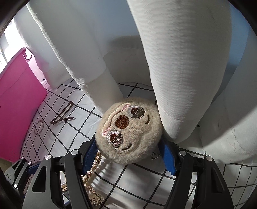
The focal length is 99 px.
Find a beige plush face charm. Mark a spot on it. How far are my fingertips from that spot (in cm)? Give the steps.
Where the fingertips would meet: pixel (129, 137), depth ≈ 12.9 cm
Beige plush face charm: pixel (127, 130), depth ≈ 9.0 cm
Forward = object depth - fingertip depth = 9.0 - 12.9 = -3.9 cm
Right of the fingertips ≈ -0.3 cm
Down from the fingertips ≈ -1.8 cm
Straight-line distance = sqrt(forward^2 + right^2 + down^2) = sqrt((-3.9)^2 + (-0.3)^2 + (-1.8)^2) = 4.3 cm
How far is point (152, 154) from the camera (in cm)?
11.1
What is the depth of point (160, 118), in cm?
9.5
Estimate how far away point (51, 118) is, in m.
0.182
